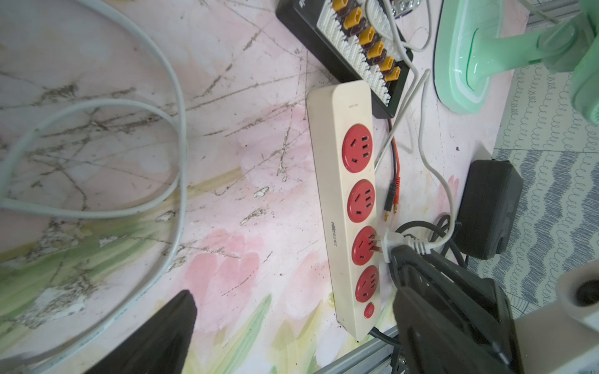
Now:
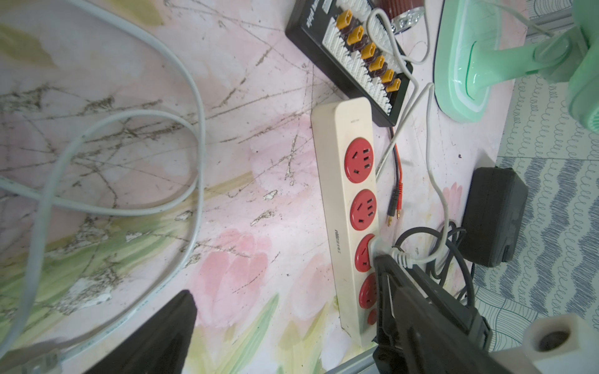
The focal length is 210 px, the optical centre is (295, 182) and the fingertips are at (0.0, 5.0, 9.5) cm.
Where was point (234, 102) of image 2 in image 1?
[219, 91]
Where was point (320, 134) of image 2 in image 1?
[316, 120]
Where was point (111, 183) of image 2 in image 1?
[79, 182]
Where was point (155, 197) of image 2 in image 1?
[131, 197]
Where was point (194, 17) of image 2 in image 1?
out of view
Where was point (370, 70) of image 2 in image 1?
[368, 57]
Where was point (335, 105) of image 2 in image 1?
[332, 88]
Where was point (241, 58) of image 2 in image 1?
[226, 42]
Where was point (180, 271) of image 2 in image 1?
[162, 275]
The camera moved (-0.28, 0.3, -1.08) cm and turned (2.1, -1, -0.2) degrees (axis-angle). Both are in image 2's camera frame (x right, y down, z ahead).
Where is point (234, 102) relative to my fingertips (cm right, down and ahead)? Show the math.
In image 1: (219, 91)
Lens distortion: small
Without the rotation = (219, 91) rotated by (-2.1, 1, 0.2) degrees = (225, 100)
Parallax in x = 225 − 234 = -9 px, too small to triangulate
Estimated depth ≈ 14.4 cm
Right of the camera ≈ -4.1 cm
Down from the camera ≈ -5.1 cm
From the fingertips = (right, down, depth) − fingertips = (-4.1, -5.1, 14.4) − (0.0, 5.0, 9.5) = (-4.1, -10.1, 4.9) cm
Between the fingers? no
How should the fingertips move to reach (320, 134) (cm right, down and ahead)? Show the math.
In image 1: (316, 120)
Lens distortion: small
Without the rotation = (316, 120) rotated by (-2.1, 1, 0.2) degrees = (320, 128)
Parallax in y = 128 − 134 = -6 px, too small to triangulate
Estimated depth ≈ 17.9 cm
Right of the camera ≈ 2.1 cm
Down from the camera ≈ -3.8 cm
From the fingertips = (right, down, depth) − fingertips = (2.1, -3.8, 17.9) − (0.0, 5.0, 9.5) = (2.1, -8.8, 8.4) cm
Between the fingers? no
